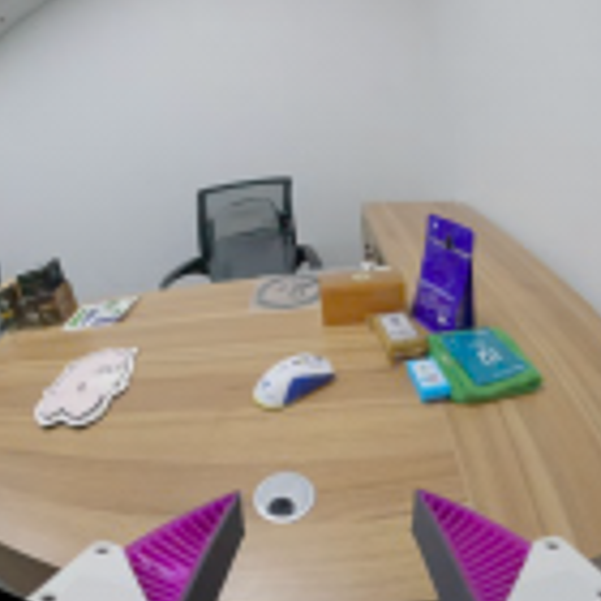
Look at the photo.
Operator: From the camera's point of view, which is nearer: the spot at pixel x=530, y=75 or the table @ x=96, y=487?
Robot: The table @ x=96, y=487.
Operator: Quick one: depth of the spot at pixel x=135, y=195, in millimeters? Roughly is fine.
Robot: 1915 millimetres.
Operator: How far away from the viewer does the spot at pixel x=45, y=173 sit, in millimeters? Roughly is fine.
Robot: 1845 millimetres.
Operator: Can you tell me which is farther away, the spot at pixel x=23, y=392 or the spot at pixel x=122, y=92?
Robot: The spot at pixel x=122, y=92.
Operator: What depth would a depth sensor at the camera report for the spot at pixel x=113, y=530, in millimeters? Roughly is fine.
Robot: 332 millimetres.
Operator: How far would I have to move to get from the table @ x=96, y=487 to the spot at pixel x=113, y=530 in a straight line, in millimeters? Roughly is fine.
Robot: 79 millimetres.
